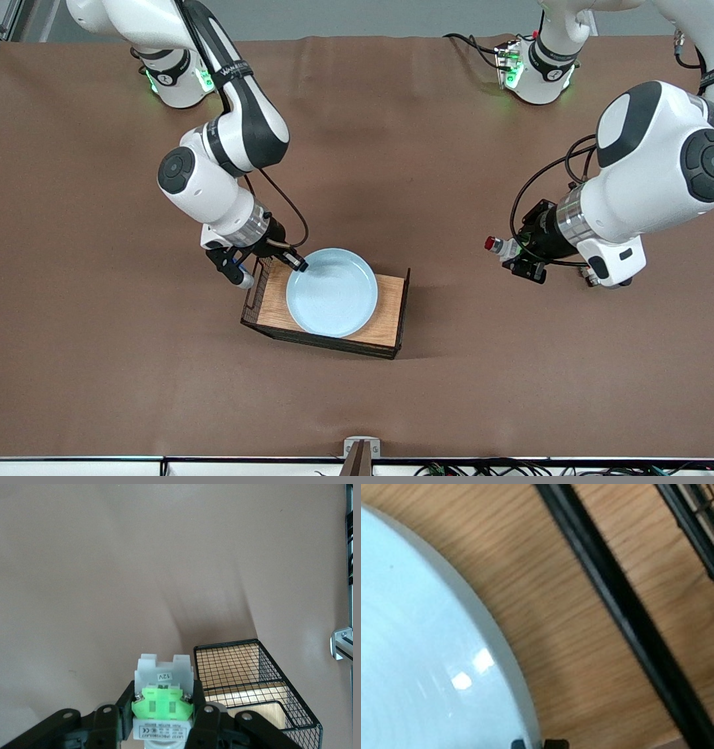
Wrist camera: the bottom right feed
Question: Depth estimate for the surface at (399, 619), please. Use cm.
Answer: About 17.4 centimeters.

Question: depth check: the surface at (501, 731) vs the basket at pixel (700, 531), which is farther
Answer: The surface at (501, 731).

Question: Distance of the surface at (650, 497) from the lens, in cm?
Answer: About 14.8 centimeters.

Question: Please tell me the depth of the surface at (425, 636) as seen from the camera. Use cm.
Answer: About 17.2 centimeters.

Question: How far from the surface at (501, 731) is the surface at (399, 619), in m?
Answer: About 0.051 meters.

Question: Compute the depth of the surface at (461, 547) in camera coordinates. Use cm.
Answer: About 18.1 centimeters.

